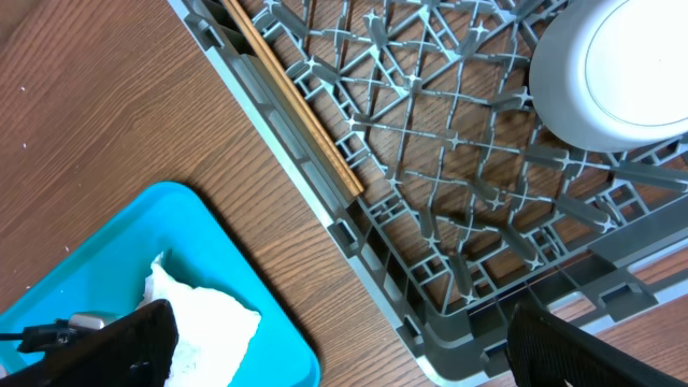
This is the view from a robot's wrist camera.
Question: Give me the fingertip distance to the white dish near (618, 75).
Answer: 0.230 metres.

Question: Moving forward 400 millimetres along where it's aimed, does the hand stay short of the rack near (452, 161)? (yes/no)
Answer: No.

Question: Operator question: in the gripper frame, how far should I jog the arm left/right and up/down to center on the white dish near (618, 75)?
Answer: 0.168 metres to the right and 0.048 metres up.

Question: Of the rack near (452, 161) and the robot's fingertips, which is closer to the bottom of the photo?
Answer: The robot's fingertips.

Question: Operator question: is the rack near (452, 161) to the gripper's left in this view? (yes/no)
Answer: No.

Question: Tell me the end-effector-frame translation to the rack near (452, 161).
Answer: 0.105 metres to the right, 0.042 metres down and 0.247 metres forward.

